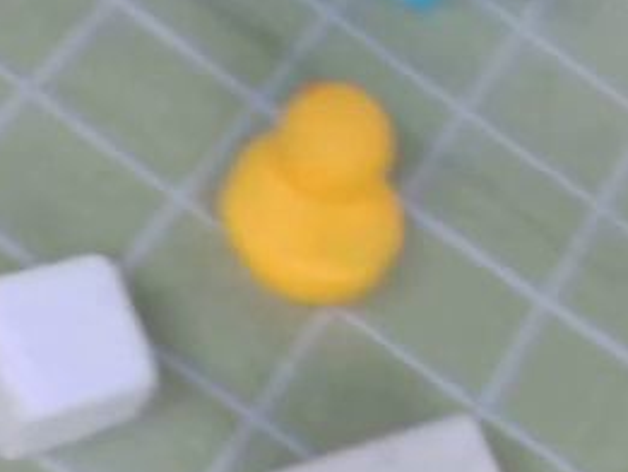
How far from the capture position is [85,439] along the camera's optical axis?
13.27 inches

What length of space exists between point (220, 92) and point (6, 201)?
0.230ft

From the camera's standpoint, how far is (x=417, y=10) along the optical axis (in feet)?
1.424

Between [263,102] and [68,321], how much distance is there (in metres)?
0.106

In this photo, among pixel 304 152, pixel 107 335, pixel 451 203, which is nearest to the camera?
pixel 107 335

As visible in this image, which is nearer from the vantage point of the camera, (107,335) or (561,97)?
(107,335)

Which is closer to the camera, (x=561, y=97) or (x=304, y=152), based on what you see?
(x=304, y=152)

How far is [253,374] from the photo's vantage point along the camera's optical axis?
0.360 meters

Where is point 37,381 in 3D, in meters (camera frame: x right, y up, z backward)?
(-0.060, -0.031, -0.310)

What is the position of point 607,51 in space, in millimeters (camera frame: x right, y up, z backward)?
(90, 56, -454)

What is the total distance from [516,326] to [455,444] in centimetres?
6.6

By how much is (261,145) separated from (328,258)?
0.035 metres

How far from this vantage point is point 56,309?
12.58 inches

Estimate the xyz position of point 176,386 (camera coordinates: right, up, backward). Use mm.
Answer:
(-33, -37, -351)

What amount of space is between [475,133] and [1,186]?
13.9 centimetres

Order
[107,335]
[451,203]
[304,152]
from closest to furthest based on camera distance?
1. [107,335]
2. [304,152]
3. [451,203]

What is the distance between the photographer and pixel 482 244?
403 mm

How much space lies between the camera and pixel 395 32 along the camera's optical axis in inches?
16.83

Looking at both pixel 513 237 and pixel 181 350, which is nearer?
pixel 181 350

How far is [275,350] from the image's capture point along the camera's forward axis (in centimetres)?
36.5

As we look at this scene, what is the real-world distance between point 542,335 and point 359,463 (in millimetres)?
90

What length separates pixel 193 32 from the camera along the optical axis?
40.3 centimetres

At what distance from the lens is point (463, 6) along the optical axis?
442 mm
